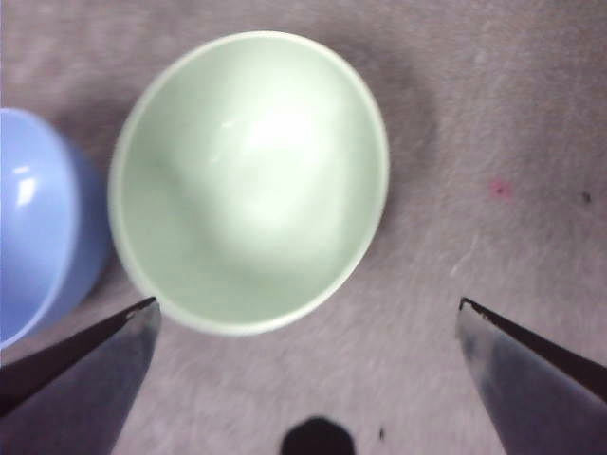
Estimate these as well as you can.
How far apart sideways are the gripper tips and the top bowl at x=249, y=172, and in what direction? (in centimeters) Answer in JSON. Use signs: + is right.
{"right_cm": -3.5}
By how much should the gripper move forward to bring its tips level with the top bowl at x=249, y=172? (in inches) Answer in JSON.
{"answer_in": 5.0}
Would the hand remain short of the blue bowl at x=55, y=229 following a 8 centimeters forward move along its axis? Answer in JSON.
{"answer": true}
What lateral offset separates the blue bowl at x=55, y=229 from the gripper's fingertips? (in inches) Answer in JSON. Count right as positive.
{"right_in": -6.8}
